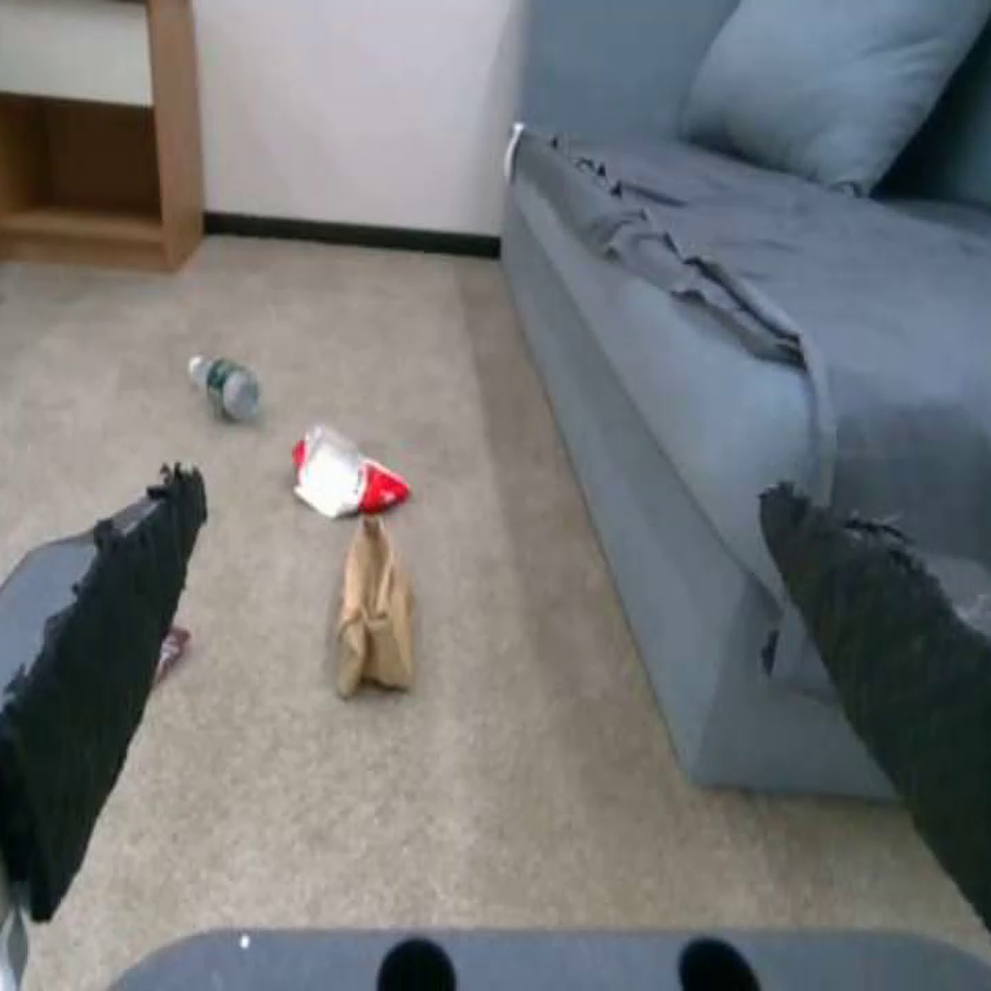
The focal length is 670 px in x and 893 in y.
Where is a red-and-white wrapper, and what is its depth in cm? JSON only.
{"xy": [343, 483], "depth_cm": 88.6}
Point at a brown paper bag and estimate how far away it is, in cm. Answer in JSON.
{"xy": [376, 596], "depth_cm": 69.8}
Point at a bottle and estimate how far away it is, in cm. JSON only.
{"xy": [229, 383], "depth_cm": 101.2}
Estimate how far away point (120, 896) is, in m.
0.489
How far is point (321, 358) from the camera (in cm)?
126.2
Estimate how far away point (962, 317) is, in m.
0.563
